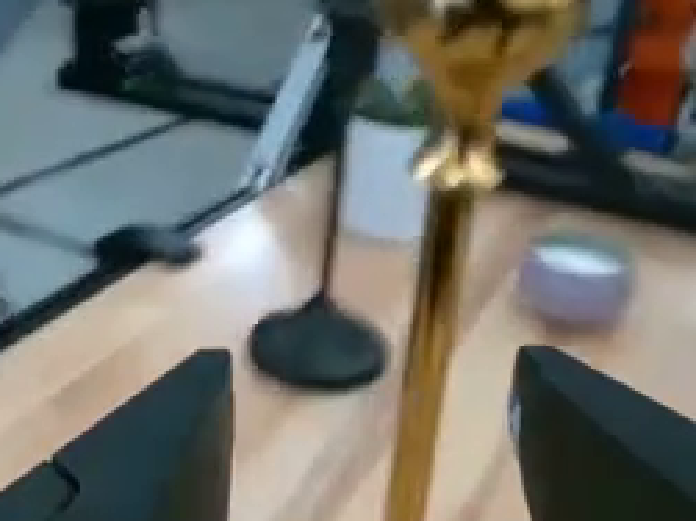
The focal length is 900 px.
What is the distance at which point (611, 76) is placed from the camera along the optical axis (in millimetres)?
2764

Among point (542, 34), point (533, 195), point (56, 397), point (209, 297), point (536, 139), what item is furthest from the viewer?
point (536, 139)

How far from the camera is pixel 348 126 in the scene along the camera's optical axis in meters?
0.56

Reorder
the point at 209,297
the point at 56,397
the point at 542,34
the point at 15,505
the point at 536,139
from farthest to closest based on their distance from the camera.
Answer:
the point at 536,139 → the point at 209,297 → the point at 56,397 → the point at 542,34 → the point at 15,505

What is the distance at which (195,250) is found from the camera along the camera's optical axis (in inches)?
21.22

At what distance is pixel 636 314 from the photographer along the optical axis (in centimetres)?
52.5

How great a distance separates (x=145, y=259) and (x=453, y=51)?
454 millimetres

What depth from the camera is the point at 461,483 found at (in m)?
0.37

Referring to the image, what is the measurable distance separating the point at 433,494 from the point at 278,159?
35.2 cm

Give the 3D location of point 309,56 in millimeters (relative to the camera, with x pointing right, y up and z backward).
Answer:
(-31, 155, -681)

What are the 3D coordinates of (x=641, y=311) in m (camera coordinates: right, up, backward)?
(0.166, -0.029, -0.525)

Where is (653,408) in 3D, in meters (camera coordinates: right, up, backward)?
(0.029, -0.014, -0.089)

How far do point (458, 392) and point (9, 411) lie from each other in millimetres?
204

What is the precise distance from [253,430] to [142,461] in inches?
12.58

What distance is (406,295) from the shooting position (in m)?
0.52

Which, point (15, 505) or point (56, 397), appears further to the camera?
point (56, 397)

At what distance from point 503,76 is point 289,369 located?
332mm

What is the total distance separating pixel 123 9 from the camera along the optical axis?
2.538 ft

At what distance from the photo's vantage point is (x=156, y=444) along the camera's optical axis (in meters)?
0.08

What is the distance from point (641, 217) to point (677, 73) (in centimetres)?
211.6

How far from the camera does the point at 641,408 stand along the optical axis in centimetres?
8.9

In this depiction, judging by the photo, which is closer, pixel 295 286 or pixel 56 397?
pixel 56 397
